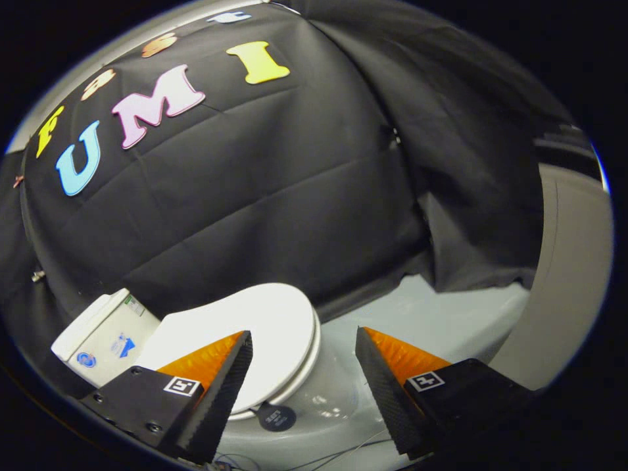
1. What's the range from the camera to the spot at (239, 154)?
62.4 centimetres.
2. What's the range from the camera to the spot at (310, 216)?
74.0 centimetres.
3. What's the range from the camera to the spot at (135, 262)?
60.4 centimetres.
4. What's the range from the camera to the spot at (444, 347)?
49.6 centimetres.
